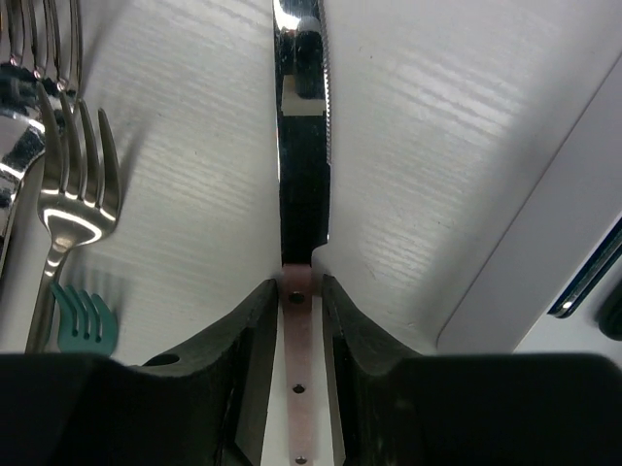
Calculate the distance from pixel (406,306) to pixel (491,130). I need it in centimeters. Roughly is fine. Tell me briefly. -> Close to 7 cm.
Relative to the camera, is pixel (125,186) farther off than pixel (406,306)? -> No.
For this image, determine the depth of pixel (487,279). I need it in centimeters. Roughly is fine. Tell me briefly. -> Depth: 14 cm.
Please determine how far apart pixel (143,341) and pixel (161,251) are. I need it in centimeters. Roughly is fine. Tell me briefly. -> About 4 cm, straight-line.
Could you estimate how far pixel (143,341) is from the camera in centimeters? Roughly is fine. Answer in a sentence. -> The camera is 16 cm from pixel (143,341).
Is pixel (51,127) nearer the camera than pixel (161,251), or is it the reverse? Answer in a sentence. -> It looks like pixel (51,127) is nearer.
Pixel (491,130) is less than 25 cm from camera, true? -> Yes.
